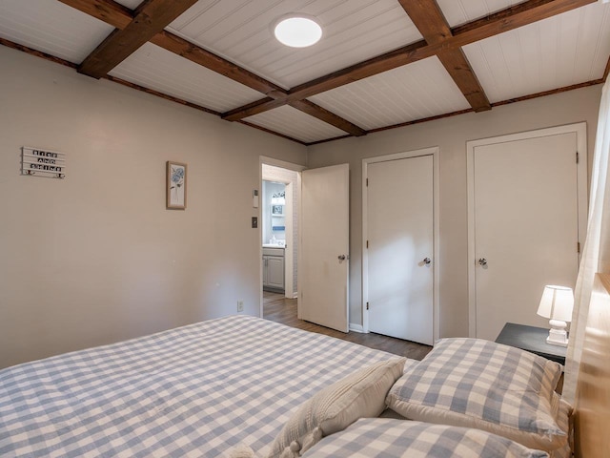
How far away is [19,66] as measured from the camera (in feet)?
6.54

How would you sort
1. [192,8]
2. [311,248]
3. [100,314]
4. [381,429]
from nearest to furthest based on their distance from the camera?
[381,429] → [192,8] → [100,314] → [311,248]

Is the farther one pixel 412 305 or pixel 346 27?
pixel 412 305

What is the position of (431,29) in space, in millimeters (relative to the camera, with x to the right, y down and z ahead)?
(687, -1087, 1686)

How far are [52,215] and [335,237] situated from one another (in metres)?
2.75

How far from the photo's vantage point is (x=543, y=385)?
1.07 m

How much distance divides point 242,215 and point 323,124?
135 centimetres

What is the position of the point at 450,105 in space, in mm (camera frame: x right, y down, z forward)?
(1365, -1159, 2908)

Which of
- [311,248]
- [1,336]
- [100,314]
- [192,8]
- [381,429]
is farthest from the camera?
[311,248]

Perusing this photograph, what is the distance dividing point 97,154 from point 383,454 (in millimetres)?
2616

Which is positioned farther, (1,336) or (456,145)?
(456,145)

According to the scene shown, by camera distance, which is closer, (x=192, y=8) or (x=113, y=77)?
(x=192, y=8)

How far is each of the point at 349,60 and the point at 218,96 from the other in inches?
48.5

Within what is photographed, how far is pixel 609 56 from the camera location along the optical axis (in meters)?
2.05

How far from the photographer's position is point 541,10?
5.00 feet

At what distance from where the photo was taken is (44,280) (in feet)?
6.83

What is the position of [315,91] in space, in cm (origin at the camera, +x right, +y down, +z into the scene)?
(8, -109, 245)

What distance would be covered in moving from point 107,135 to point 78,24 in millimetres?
801

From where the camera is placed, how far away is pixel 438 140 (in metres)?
3.21

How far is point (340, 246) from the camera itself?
12.6 ft

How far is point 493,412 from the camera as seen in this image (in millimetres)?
884

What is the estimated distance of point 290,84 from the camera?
8.18 ft

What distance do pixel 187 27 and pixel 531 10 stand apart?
181 centimetres
